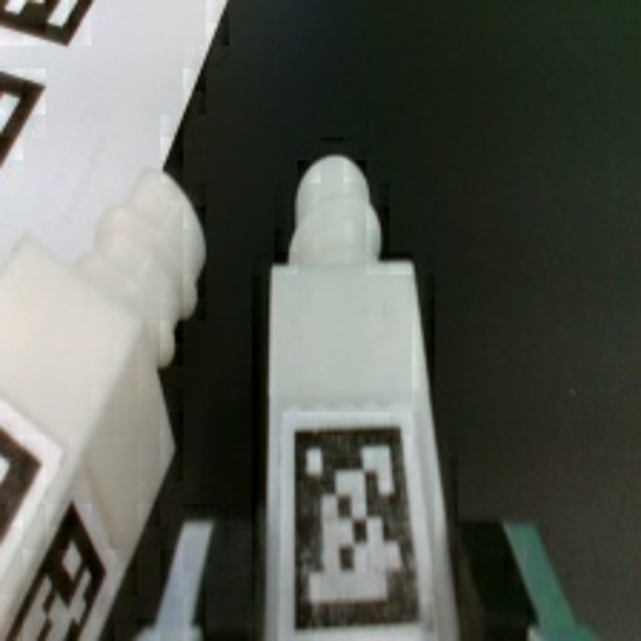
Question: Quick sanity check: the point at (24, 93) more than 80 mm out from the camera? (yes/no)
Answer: yes

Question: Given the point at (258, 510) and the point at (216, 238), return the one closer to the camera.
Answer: point at (258, 510)

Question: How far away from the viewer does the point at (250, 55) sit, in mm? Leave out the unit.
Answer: 170

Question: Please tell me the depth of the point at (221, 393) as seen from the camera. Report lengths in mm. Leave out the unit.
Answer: 118

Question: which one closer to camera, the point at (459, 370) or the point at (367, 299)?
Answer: point at (367, 299)

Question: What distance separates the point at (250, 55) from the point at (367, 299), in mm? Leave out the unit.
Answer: 109

